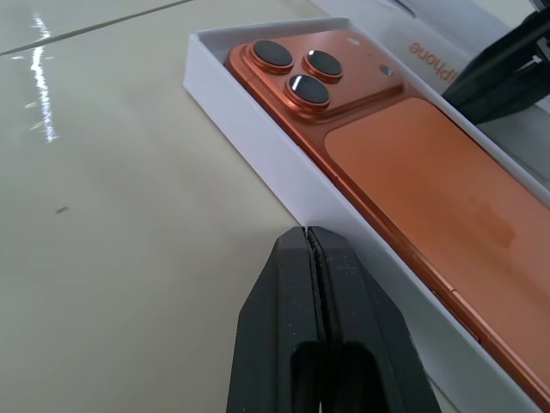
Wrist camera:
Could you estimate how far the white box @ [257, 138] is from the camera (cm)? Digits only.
10.4
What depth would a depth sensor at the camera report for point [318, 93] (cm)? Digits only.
11.0
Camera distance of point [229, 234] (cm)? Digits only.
10.0
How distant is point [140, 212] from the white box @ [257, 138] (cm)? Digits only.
4.1
